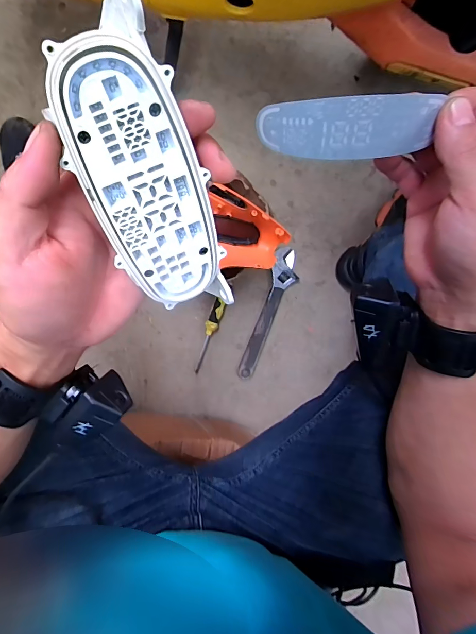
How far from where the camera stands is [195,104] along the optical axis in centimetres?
14.5

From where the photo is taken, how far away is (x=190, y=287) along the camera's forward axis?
190 millimetres

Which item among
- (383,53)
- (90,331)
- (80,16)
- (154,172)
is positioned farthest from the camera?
(80,16)

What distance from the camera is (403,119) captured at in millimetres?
211

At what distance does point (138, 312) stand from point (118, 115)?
63.6 centimetres

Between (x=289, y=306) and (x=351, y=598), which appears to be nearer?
(x=351, y=598)

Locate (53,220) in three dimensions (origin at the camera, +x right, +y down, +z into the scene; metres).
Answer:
(-0.090, -0.047, 0.154)

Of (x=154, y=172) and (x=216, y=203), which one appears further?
(x=216, y=203)

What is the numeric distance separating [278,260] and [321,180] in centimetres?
20.8

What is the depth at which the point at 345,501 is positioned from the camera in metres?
0.399

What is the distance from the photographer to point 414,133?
21.9cm

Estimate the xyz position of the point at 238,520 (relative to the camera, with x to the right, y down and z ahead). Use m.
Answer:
(-0.003, 0.236, 0.421)

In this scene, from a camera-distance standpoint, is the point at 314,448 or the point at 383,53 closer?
the point at 314,448

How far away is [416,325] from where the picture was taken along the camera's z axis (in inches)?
10.62

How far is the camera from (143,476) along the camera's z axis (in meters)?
0.424

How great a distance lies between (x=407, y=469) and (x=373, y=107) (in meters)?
0.287

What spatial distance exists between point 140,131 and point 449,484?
0.332m

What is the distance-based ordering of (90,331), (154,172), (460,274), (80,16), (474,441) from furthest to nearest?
(80,16), (474,441), (460,274), (90,331), (154,172)

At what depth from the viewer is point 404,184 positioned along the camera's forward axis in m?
0.269

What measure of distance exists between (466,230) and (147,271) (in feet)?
0.586

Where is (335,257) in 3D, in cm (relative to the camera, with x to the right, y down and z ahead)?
(21.4, -13.9, 79.6)

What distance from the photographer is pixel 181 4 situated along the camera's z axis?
47.1cm

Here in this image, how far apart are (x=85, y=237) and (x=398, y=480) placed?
33.3cm
